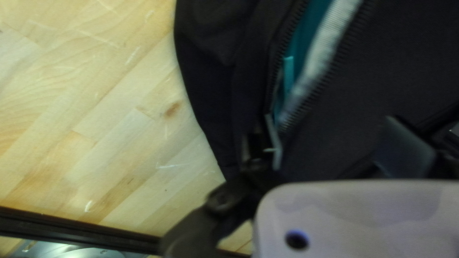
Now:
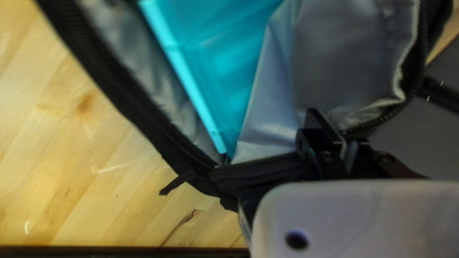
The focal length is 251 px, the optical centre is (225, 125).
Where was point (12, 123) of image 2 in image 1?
[113, 117]
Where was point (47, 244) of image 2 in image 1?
[96, 223]
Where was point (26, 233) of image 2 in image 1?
[85, 211]
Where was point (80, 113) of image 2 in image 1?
[165, 117]
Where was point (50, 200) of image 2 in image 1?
[114, 185]
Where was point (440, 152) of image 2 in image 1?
hidden
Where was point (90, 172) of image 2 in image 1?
[153, 166]
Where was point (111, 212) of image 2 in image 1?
[156, 203]
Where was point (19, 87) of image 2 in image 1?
[130, 89]
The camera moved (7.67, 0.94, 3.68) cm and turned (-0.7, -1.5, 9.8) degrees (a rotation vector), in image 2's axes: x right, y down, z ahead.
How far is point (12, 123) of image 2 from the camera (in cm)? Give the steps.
Same point in image 1: (113, 117)
Lens distortion: small
Without the rotation = (113, 117) rotated by (0.7, 1.5, -9.8) degrees = (121, 132)
Shift in x = 121 − 12 = 109 px
Pixels from centre = 121 − 225 = -104 px
Depth = (focal length × move right − pixels from centre × move ahead) ÷ shift = (251 × 7.67 − (-104) × 3.68) ÷ 109 = (1925.17 − (-382.72)) ÷ 109 = 2307.89 ÷ 109 = 21.2 cm
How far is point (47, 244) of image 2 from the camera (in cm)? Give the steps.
Same point in image 1: (96, 223)
Lens distortion: small
Without the rotation = (96, 223) rotated by (0.7, 1.5, -9.8) degrees = (123, 238)
Shift in x = 123 − 47 = 76 px
Pixels from centre = 123 − 225 = -102 px
Depth = (focal length × move right − pixels from centre × move ahead) ÷ shift = (251 × 7.67 − (-102) × 3.68) ÷ 76 = (1925.17 − (-375.36)) ÷ 76 = 2300.53 ÷ 76 = 30.3 cm
